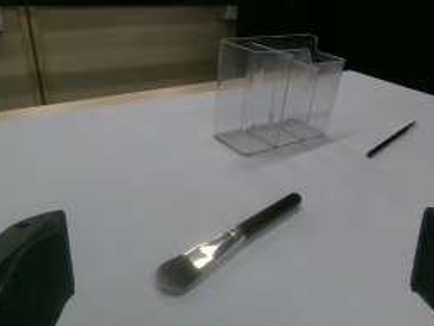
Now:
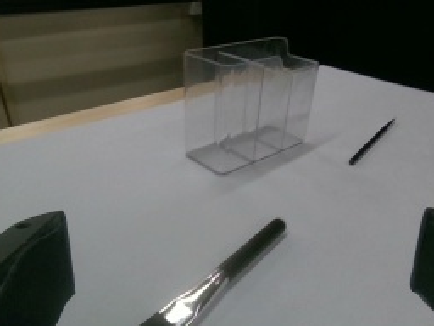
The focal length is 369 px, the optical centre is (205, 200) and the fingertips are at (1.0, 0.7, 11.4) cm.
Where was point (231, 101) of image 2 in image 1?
[259, 92]
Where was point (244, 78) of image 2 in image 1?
[274, 68]
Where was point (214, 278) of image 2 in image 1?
[233, 233]
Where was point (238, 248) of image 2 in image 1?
[257, 212]
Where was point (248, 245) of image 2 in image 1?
[266, 211]
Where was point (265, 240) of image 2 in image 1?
[281, 209]
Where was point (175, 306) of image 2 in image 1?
[197, 251]
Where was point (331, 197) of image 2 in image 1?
[346, 183]
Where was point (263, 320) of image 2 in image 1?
[275, 272]
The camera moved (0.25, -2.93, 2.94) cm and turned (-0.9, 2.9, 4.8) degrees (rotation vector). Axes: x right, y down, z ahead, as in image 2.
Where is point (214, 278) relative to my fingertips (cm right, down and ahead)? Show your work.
Same point in image 1: (233, 233)
Lens distortion: small
Without the rotation = (233, 233) rotated by (0.9, -2.9, -4.8) degrees = (217, 225)
Shift in y = 225 - 278 = -53 px
Pixels from centre = 225 - 200 = 25 px
Depth = (focal length * move down - pixels from centre * move ahead) / shift = (369 * (-2.93) - 25 * 2.94) / (-53) = (-1081.17 - 73.5) / (-53) = -1154.67 / (-53) = 21.8 cm
Right of the camera = (x - centre x) * depth / focal length = (214 - 205) * 21.8 / 369 = 0.5 cm
Down from the camera = (y - centre y) * depth / focal length = (278 - 200) * 21.8 / 369 = 4.6 cm
From the fingertips = (right, down, depth) - fingertips = (0.5, 4.6, 21.8) - (1.0, 0.7, 11.4) = (-0.5, 3.9, 10.4) cm
Between the fingers? no
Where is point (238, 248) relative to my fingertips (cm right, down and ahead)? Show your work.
Same point in image 1: (257, 212)
Lens distortion: small
Without the rotation = (257, 212) rotated by (0.9, -2.9, -4.8) degrees = (239, 203)
Shift in y = 203 - 248 = -45 px
Pixels from centre = 203 - 200 = 3 px
Depth = (focal length * move down - pixels from centre * move ahead) / shift = (369 * (-2.93) - 3 * 2.94) / (-45) = (-1081.17 - 8.82) / (-45) = -1089.99 / (-45) = 24.2 cm
Right of the camera = (x - centre x) * depth / focal length = (238 - 205) * 24.2 / 369 = 2.2 cm
Down from the camera = (y - centre y) * depth / focal length = (248 - 200) * 24.2 / 369 = 3.1 cm
From the fingertips = (right, down, depth) - fingertips = (2.2, 3.1, 24.2) - (1.0, 0.7, 11.4) = (1.2, 2.4, 12.8) cm
Between the fingers? no
